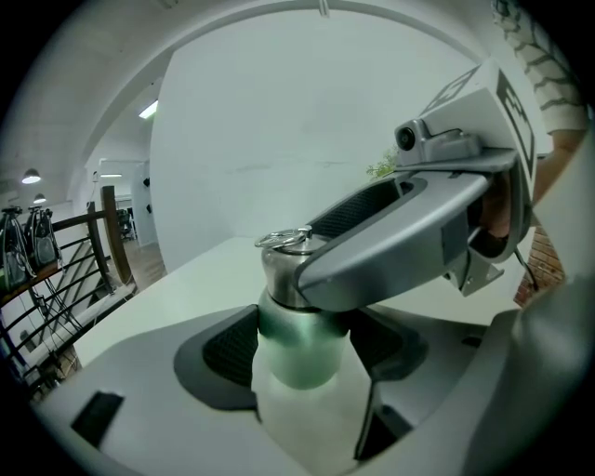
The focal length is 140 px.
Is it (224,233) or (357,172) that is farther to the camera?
(224,233)

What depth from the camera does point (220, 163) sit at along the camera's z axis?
515 millimetres

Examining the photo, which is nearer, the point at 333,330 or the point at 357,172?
the point at 333,330

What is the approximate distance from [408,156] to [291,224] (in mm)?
488

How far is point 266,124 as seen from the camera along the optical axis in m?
0.46

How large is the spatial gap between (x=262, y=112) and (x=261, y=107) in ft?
0.08

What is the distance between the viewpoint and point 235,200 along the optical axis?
55.2cm

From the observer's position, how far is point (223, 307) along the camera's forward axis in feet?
0.68

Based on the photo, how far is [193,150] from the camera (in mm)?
504

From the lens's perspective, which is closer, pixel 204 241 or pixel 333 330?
pixel 333 330

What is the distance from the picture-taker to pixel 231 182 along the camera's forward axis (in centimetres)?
53.4

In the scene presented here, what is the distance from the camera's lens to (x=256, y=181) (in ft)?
1.72

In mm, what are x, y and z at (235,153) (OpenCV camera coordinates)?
(-260, -339, 500)

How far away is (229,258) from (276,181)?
0.33 m

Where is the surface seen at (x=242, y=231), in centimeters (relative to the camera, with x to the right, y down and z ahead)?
(-24.7, -1.9, 58.5)

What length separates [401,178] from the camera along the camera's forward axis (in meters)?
0.09

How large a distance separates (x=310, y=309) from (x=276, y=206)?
497 millimetres

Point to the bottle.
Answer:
[298, 374]
